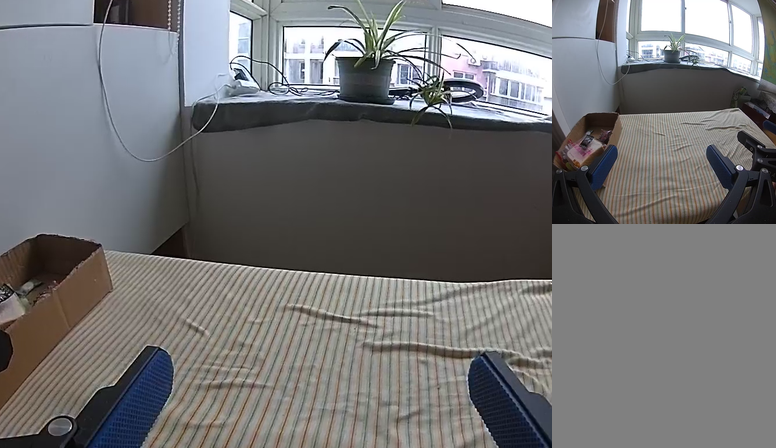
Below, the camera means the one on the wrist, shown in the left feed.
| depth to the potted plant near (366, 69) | 77.7cm |
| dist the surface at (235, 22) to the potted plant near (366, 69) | 74.1cm |
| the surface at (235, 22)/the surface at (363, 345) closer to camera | the surface at (363, 345) |
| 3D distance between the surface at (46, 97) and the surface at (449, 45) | 147.2cm |
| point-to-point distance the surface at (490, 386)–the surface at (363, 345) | 26.6cm |
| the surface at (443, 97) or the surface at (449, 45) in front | the surface at (443, 97) |
